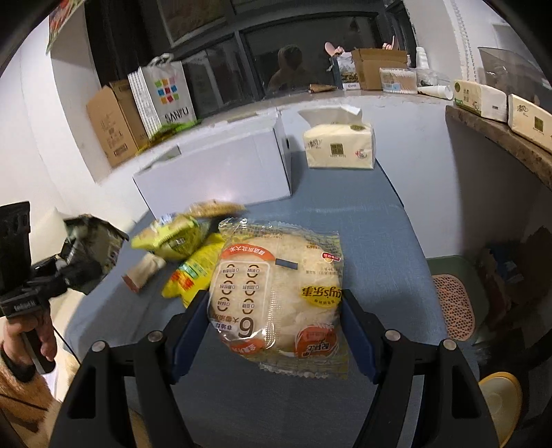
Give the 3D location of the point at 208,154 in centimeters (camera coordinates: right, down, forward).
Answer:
(-10.0, -13.2, 30.6)

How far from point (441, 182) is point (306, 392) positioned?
0.670 m

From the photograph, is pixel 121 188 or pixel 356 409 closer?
pixel 356 409

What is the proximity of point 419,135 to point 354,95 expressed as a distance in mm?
205

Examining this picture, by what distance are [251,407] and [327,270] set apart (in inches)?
5.09

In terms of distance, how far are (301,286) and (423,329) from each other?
13.4 centimetres

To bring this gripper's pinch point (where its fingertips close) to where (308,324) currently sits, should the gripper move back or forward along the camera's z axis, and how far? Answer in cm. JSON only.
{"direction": "back", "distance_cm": 3.3}

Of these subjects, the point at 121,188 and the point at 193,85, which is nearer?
the point at 121,188

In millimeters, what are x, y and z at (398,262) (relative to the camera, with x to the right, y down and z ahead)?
(137, 26, 198)

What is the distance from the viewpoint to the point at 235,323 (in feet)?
0.317

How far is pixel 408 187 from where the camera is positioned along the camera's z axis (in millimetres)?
525

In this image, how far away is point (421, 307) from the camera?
0.154 m

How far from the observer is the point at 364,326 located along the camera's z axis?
78mm

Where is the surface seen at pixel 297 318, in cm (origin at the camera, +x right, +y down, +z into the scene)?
(1.2, 3.9, 9.7)

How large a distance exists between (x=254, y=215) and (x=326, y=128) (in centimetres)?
22.0

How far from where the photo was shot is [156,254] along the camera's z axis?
0.850 ft

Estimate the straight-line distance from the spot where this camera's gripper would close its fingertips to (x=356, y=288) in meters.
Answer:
0.104

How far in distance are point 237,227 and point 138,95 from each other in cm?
102.1

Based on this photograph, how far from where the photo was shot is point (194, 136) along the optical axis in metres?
0.548

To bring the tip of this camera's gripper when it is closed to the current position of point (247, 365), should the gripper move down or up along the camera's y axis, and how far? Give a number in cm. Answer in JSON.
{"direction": "down", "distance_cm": 7.5}

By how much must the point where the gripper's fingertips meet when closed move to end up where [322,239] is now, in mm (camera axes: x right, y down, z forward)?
(33, -36, 13)

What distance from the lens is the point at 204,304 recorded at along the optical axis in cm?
10.1

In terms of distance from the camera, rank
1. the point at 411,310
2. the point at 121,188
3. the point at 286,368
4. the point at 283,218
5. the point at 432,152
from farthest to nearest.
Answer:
the point at 121,188 > the point at 432,152 > the point at 283,218 > the point at 411,310 > the point at 286,368

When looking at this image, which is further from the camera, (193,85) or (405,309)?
(193,85)

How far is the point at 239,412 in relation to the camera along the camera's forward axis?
129 mm

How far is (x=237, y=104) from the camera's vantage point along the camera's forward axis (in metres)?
0.963

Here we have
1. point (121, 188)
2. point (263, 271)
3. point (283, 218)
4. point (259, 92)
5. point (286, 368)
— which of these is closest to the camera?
point (286, 368)
